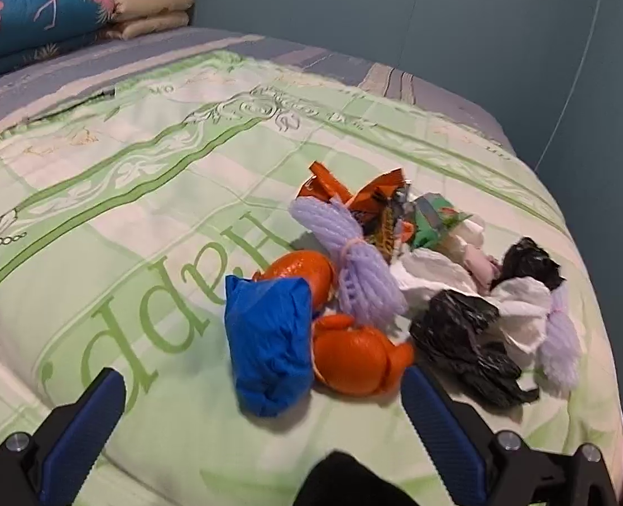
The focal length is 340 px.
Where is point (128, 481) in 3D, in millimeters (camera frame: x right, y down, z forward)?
(-96, 126, 137)

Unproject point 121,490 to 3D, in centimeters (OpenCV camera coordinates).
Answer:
(-9.9, 12.9, 13.2)

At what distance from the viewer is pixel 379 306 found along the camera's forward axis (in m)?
0.220

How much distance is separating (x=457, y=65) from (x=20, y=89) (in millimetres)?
1757

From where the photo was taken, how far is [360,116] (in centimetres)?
62.6

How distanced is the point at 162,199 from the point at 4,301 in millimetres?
184

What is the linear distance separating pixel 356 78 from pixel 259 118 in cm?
74.9

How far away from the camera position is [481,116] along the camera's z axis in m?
1.222

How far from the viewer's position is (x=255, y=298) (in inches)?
6.81

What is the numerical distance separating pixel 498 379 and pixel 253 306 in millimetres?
174

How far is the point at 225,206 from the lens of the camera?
13.19 inches

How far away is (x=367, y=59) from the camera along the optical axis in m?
1.524

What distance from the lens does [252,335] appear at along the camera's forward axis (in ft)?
0.521

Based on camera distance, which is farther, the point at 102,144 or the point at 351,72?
the point at 351,72

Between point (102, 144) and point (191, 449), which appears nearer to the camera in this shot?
point (191, 449)

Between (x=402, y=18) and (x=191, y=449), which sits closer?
(x=191, y=449)

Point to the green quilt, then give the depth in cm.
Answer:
(106,206), 28.5 cm

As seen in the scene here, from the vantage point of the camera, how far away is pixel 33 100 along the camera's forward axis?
561 millimetres
